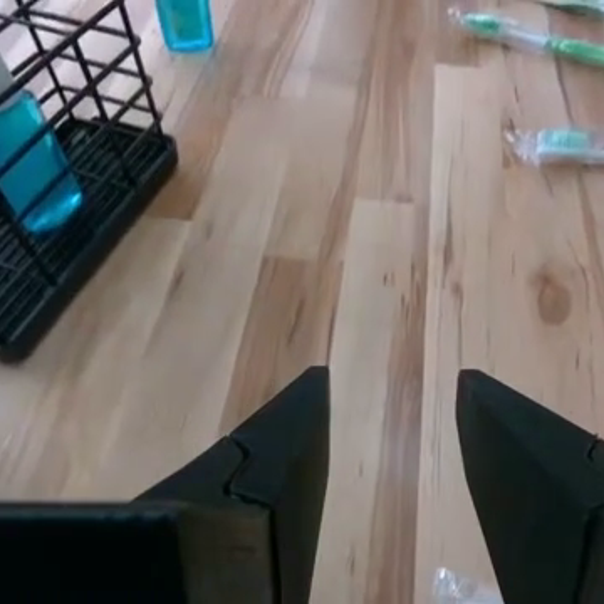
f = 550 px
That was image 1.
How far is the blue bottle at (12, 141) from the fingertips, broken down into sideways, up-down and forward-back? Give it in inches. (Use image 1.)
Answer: left by 6.1, up by 1.7, forward by 5.8
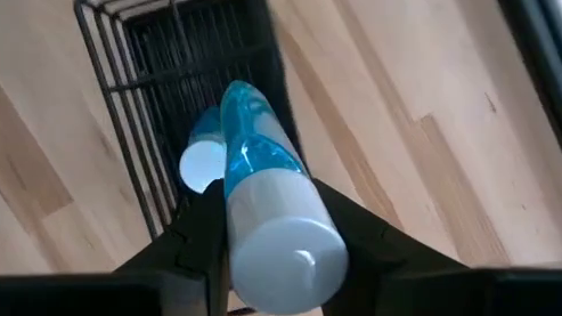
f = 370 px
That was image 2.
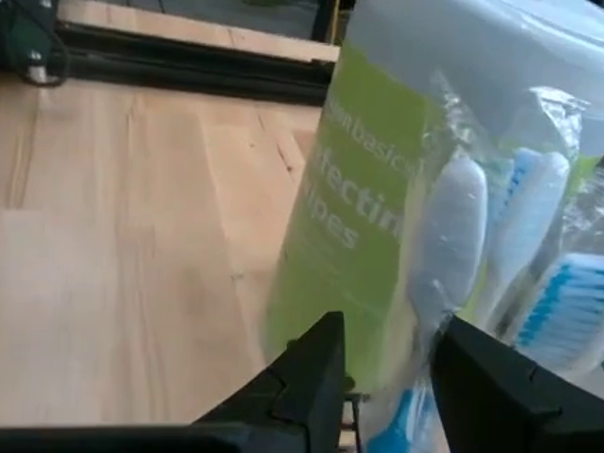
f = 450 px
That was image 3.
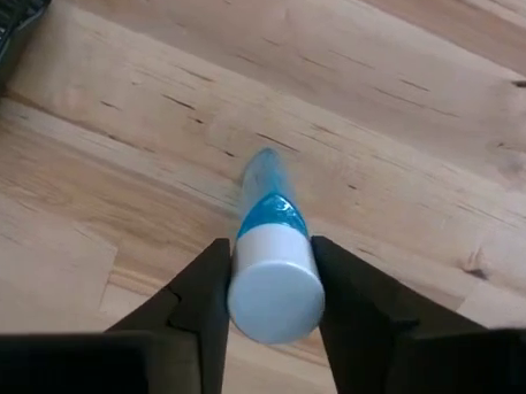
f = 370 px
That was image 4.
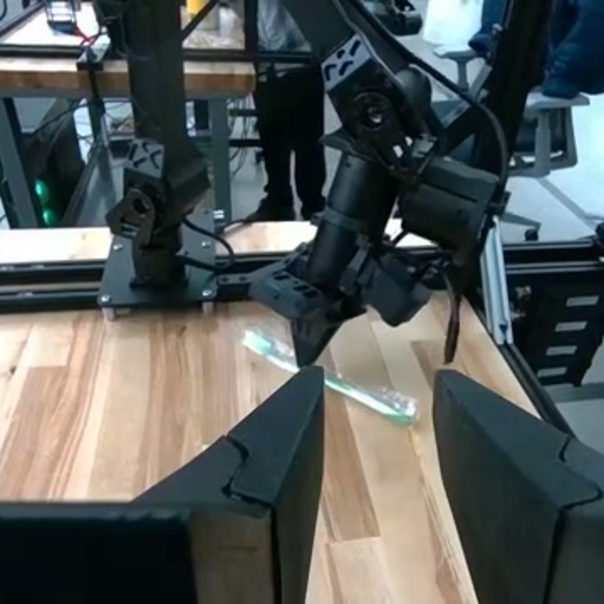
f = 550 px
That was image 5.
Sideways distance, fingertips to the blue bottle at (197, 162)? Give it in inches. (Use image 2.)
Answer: left by 1.0
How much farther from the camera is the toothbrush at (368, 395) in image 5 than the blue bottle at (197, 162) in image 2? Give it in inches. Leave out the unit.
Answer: 15.0
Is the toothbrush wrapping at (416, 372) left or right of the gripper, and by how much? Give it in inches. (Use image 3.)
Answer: right by 0.2
